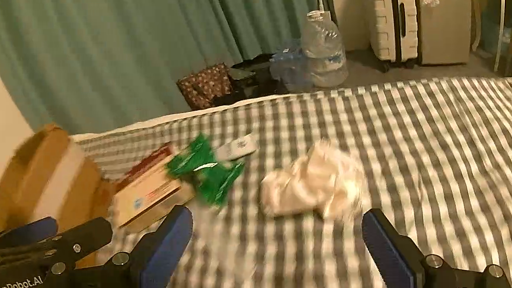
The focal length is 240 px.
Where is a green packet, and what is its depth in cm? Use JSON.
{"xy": [213, 177], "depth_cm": 25.5}
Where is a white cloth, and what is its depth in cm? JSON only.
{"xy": [325, 181], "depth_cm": 19.7}
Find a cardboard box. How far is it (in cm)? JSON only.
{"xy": [147, 194], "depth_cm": 24.9}
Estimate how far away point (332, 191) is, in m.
0.194
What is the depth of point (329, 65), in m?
1.348
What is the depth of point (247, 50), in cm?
195.6
